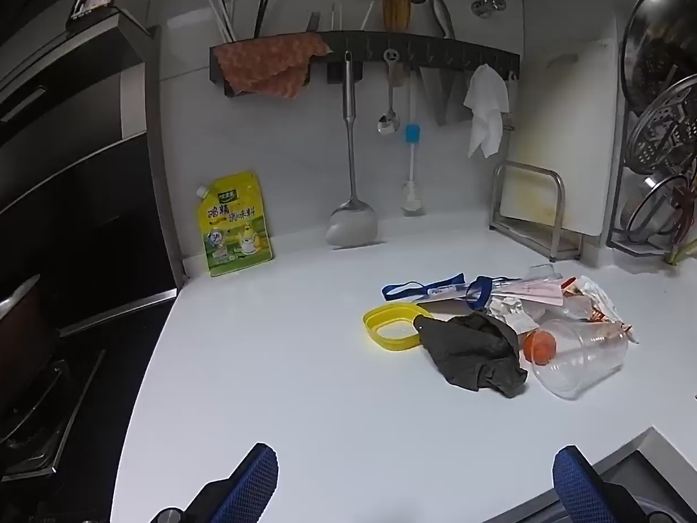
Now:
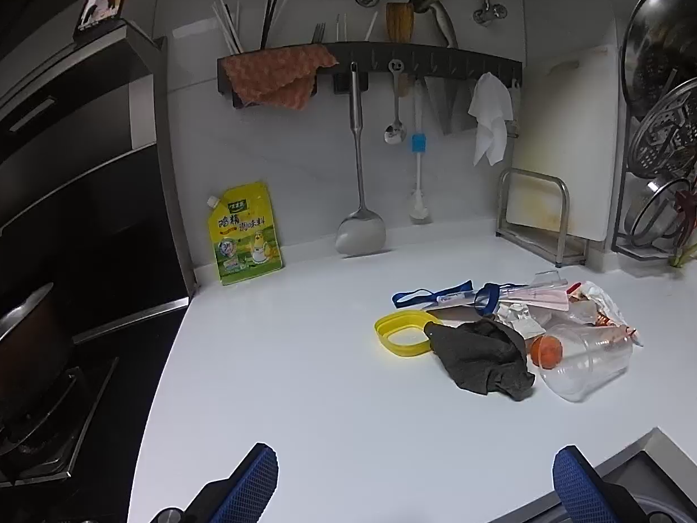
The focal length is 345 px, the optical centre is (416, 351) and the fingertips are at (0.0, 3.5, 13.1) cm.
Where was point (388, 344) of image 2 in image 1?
[376, 337]
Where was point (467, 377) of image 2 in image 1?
[457, 373]
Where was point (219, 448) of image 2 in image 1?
[209, 446]
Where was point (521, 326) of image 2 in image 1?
[513, 320]
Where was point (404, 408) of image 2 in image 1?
[392, 404]
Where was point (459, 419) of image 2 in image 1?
[449, 416]
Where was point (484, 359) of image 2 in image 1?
[475, 354]
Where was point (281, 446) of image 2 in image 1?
[278, 445]
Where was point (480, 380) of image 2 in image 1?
[471, 375]
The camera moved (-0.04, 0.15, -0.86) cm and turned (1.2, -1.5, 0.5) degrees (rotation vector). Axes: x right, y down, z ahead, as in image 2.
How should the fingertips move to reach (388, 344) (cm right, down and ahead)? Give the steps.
Match in image 1: (376, 337)
Lens distortion: small
Without the rotation = (376, 337) rotated by (-1.2, 1.5, -0.5) degrees = (385, 345)
Parallax in x = 385 - 388 = -3 px, too small to triangulate
Estimated depth ≈ 37.9 cm
Right of the camera = (x - centre x) · depth / focal length = (388 - 416) · 37.9 / 345 = -3.1 cm
Down from the camera = (y - centre y) · depth / focal length = (344 - 351) · 37.9 / 345 = -0.8 cm
From the fingertips = (right, down, depth) - fingertips = (-3.1, -0.8, 37.9) - (0.0, 3.5, 13.1) = (-3.1, -4.3, 24.8) cm
Between the fingers? no
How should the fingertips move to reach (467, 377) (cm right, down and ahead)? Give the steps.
Match in image 1: (457, 373)
Lens distortion: small
Without the rotation = (457, 373) rotated by (-1.2, 1.5, -0.5) degrees = (466, 380)
Parallax in y = 380 - 377 = 3 px, too small to triangulate
Estimated depth ≈ 32.7 cm
Right of the camera ≈ 4.9 cm
Down from the camera ≈ 2.6 cm
From the fingertips = (right, down, depth) - fingertips = (4.9, 2.6, 32.7) - (0.0, 3.5, 13.1) = (4.9, -0.9, 19.6) cm
Between the fingers? no
